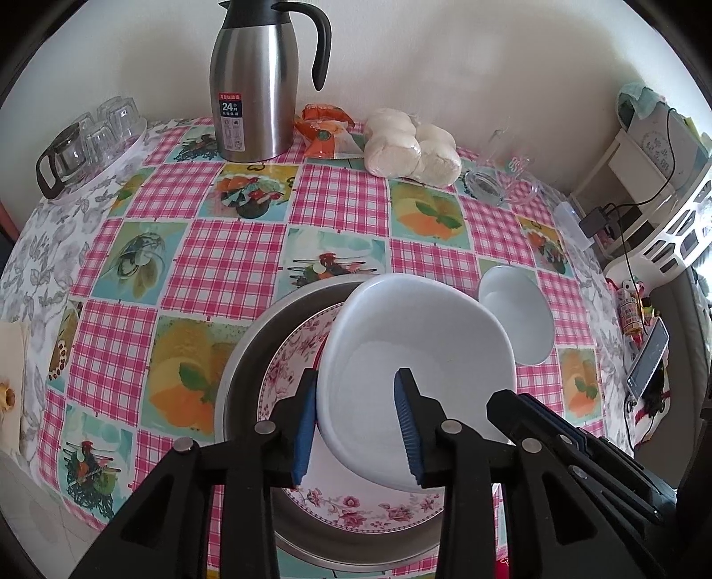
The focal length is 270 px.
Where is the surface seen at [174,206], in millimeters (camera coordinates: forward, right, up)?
(287, -238, 131)

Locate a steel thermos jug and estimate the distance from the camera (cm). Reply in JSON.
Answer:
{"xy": [253, 89], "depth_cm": 24.5}

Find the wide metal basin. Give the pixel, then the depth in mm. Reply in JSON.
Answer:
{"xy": [242, 369], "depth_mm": 167}

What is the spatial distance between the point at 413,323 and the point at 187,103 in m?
0.60

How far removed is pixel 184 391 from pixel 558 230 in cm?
65.7

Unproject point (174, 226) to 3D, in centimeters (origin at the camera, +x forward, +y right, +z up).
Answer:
(27.6, -22.4, 9.9)

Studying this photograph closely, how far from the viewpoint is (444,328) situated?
16.0 cm

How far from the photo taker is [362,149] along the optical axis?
0.37m

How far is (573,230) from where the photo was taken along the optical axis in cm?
43.3

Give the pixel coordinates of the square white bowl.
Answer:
(418, 369)

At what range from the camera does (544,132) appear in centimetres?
42.7

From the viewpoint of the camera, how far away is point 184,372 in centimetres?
21.4

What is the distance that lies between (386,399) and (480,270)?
0.25 m

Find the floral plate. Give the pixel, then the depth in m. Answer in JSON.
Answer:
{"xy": [293, 356], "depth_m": 0.193}

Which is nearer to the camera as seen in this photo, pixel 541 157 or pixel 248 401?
pixel 248 401

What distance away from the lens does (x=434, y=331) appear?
0.535 ft

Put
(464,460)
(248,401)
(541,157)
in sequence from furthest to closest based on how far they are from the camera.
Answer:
(541,157), (248,401), (464,460)

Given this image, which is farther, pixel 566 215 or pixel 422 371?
pixel 566 215

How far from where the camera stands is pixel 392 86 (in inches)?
15.69

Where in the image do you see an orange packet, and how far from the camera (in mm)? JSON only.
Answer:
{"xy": [325, 133], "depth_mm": 335}

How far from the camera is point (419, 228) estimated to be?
13.31 inches

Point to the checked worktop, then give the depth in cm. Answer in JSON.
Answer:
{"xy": [222, 262], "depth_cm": 26.9}

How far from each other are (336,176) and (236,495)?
38.0cm
